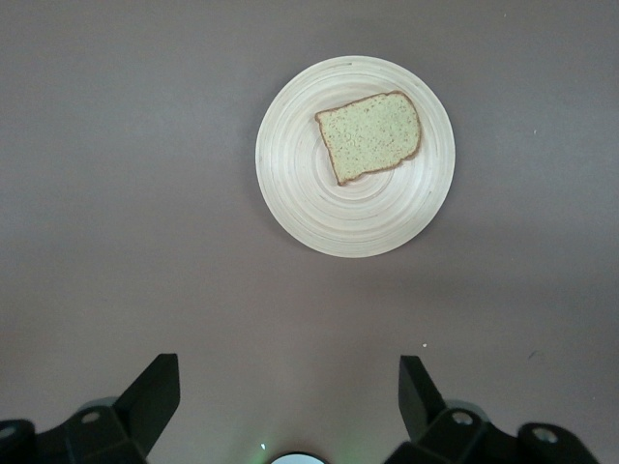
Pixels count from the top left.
In the comparison between point [83, 423] and point [544, 304], the closer to the camera is point [83, 423].
Point [250, 49] and point [31, 112] are 0.385 meters apart.
Of point [73, 210] and point [408, 379], the one in front from the camera's view is point [408, 379].
Relative to the camera, point [31, 112] sits at a depth of 0.622 meters.
From the viewpoint of this photo, point [584, 377] is 0.652 meters away.
The estimated depth of point [250, 49] from the camera is 0.590 meters.
The 3D distance between point [83, 423] and point [73, 210] comes to 0.658 meters.
